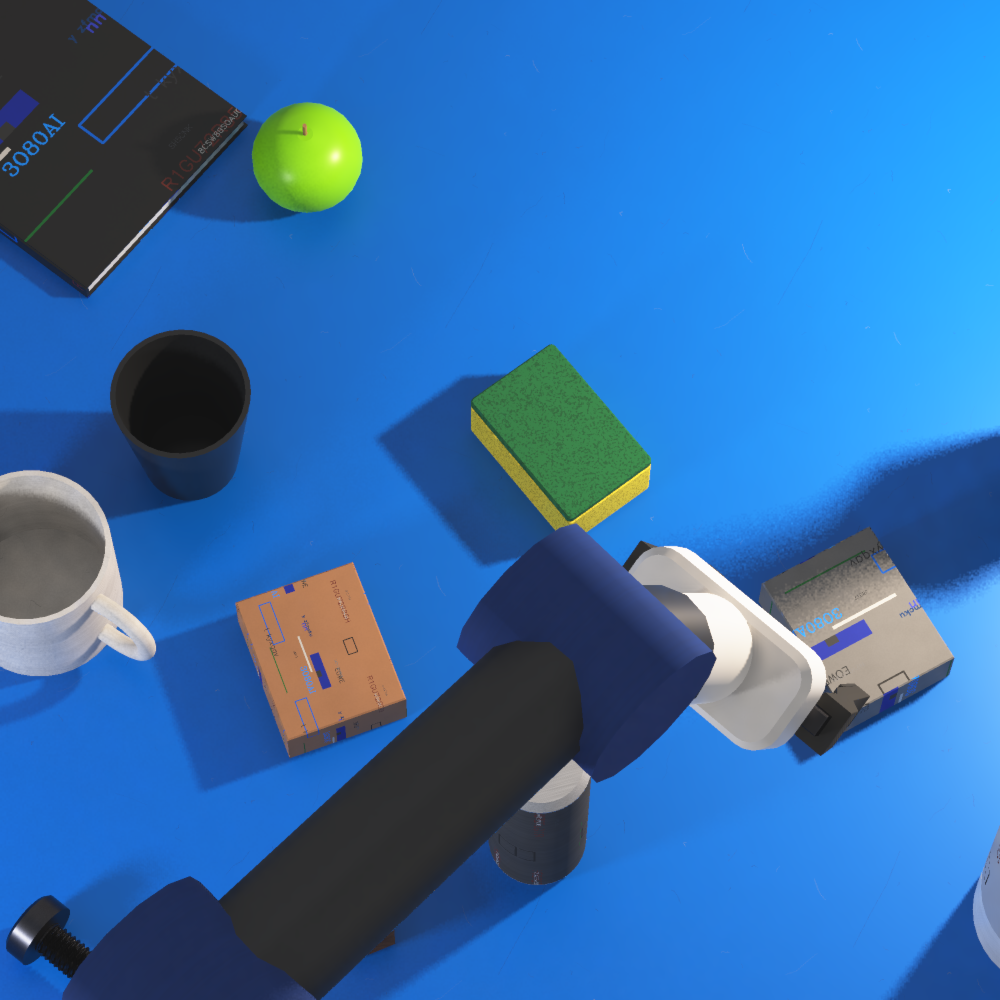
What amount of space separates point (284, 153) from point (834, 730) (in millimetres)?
667

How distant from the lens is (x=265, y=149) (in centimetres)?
231.8

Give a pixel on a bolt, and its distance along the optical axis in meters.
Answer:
(46,937), 2.165 meters

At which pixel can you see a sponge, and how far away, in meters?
(560, 442), 2.261 meters

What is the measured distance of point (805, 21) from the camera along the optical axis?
2409 millimetres

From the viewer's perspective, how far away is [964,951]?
7.189ft

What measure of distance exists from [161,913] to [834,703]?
14.88 inches

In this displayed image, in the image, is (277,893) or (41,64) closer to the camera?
(277,893)

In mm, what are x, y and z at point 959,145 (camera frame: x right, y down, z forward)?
(269, -207, 2378)

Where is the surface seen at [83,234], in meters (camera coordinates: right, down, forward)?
(-0.240, -0.153, 2.339)

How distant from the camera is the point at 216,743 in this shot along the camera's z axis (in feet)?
7.330

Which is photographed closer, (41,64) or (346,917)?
(346,917)

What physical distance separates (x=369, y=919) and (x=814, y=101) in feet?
3.104

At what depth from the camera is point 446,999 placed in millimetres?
2180

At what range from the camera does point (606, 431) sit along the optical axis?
89.11 inches

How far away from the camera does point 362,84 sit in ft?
7.845

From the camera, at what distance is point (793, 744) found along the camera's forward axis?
2.236 m
